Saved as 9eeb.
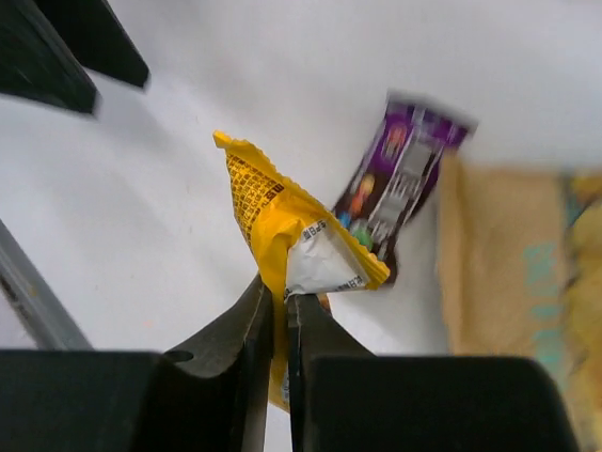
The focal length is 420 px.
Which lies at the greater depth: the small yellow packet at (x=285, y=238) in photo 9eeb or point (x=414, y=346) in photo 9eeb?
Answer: point (x=414, y=346) in photo 9eeb
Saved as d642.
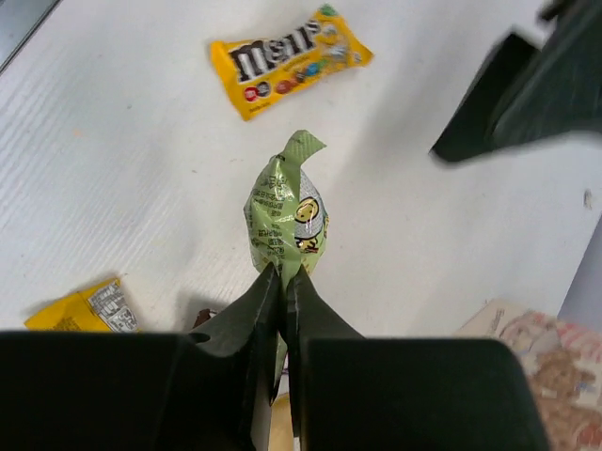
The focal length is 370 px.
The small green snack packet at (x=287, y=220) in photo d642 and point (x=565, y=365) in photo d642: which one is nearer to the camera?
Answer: the small green snack packet at (x=287, y=220) in photo d642
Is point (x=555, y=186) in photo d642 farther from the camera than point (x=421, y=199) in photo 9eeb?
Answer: yep
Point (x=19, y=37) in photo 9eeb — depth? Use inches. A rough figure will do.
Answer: about 7 inches
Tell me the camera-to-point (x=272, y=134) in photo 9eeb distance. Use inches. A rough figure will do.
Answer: about 13 inches
